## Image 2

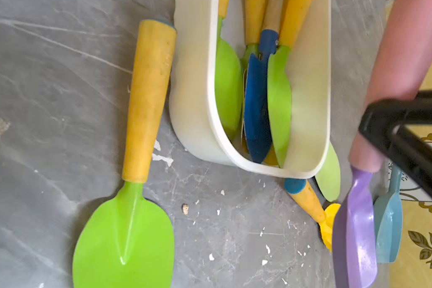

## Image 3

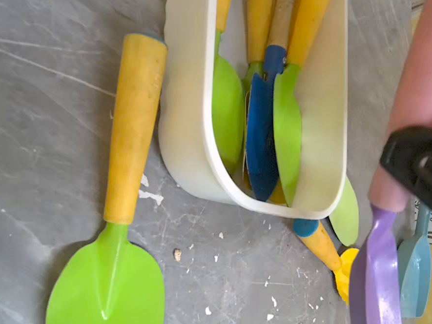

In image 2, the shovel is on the left.
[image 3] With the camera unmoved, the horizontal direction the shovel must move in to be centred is right.
